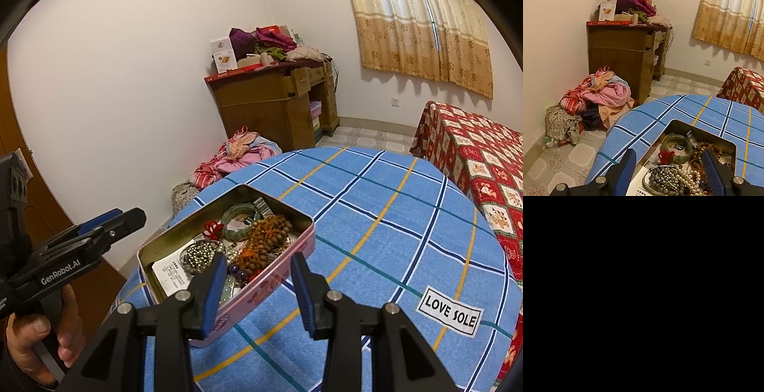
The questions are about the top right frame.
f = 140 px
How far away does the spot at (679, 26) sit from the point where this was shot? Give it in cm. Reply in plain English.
Looks like 196.0cm.

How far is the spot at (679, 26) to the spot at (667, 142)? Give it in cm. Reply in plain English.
Roughly 210.8cm in a straight line.

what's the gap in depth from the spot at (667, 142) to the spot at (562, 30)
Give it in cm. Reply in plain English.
Estimated 61.4cm.

